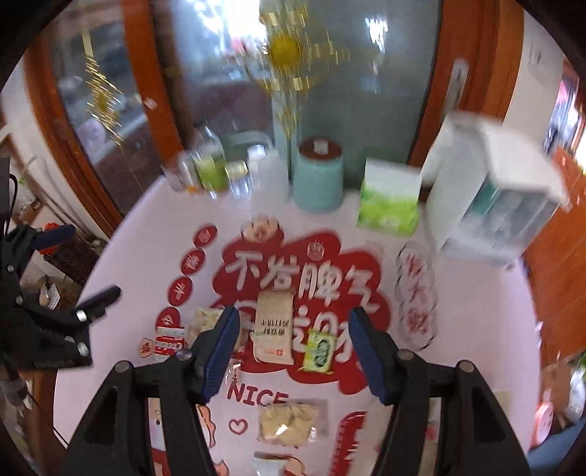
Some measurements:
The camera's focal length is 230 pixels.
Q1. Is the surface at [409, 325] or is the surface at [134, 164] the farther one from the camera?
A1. The farther one is the surface at [134, 164].

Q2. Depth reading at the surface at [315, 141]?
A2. Roughly 411 millimetres from the viewpoint.

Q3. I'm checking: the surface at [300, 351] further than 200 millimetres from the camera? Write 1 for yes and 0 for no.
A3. 1

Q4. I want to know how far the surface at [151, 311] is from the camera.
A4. It's 353 millimetres away.

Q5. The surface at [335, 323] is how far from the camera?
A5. Roughly 343 millimetres from the viewpoint.

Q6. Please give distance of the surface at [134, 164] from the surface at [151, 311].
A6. Estimated: 1266 millimetres.

